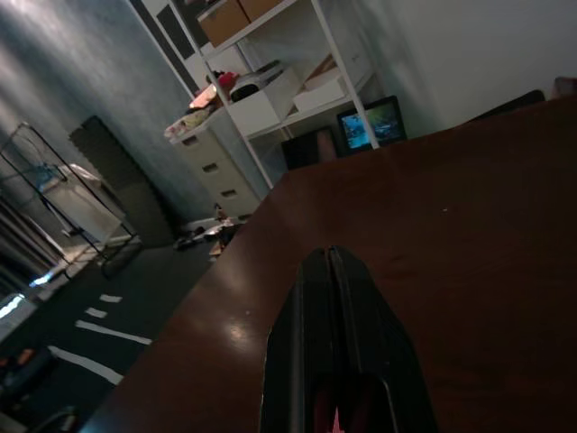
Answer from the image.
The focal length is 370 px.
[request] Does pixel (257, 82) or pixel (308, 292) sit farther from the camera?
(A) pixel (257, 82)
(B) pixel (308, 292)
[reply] A
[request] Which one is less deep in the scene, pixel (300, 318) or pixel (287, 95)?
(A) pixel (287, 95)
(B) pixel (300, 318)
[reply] B
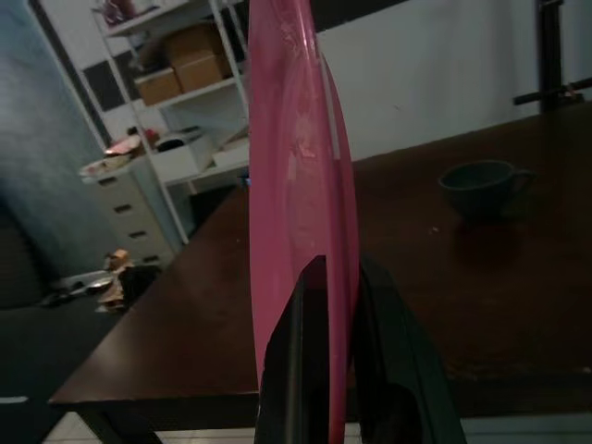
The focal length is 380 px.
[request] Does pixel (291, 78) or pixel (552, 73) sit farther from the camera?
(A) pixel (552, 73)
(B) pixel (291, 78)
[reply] A
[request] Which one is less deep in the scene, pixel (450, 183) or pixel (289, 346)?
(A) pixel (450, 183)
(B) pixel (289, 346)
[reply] B
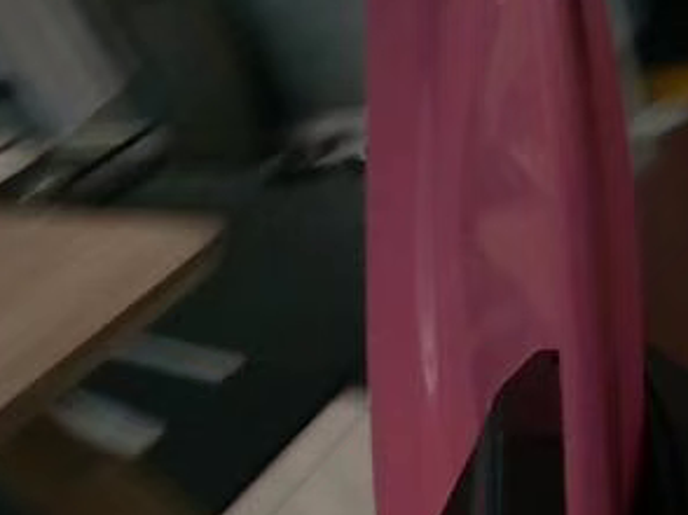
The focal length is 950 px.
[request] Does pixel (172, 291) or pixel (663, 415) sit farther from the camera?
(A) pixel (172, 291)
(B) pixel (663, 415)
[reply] A
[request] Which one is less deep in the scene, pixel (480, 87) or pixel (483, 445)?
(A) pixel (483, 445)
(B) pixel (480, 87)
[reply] A
